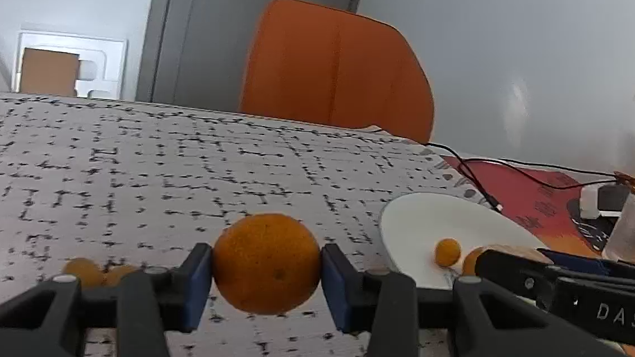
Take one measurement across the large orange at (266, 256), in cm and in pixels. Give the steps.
True size ≈ 3.4 cm
Edges: (266, 213), (266, 314)
Apparent size = 314 - 213 = 101 px
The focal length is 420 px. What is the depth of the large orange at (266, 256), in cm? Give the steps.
Distance = focal length × true size / apparent size = 420 × 3.4 / 101 = 14.1 cm
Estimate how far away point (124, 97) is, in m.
1.681
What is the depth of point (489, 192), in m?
0.560
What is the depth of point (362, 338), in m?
0.250
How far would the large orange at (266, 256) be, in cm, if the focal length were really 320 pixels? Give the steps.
Distance = focal length × true size / apparent size = 320 × 3.4 / 101 = 10.8 cm
